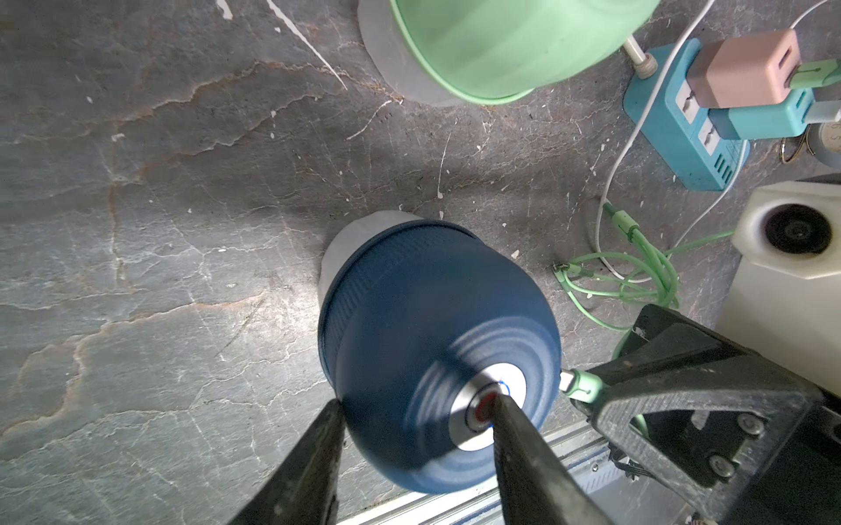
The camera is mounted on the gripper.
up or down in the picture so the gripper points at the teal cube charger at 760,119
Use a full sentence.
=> For pointing at the teal cube charger at 760,119, the required shift in the wrist image is up.
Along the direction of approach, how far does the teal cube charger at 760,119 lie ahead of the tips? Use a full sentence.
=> Along the tool axis, the teal cube charger at 760,119 sits beyond the tool tip by 17.8 cm.
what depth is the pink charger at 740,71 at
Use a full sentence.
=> In this image, the depth of the pink charger at 740,71 is roughly 19.7 cm.
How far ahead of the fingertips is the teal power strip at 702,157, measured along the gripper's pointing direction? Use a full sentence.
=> The approach depth from the fingertips to the teal power strip at 702,157 is about 20.4 cm.
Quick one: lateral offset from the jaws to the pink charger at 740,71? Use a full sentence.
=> Seen from the wrist camera, the pink charger at 740,71 is offset from the fingertips by 21.5 cm right.
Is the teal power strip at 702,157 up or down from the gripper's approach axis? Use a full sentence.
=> In gripper coordinates, the vertical direction toward the teal power strip at 702,157 is up.
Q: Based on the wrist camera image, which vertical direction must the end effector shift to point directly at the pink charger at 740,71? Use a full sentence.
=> To point straight at the pink charger at 740,71, the robot's hand shifts in its camera picture up.
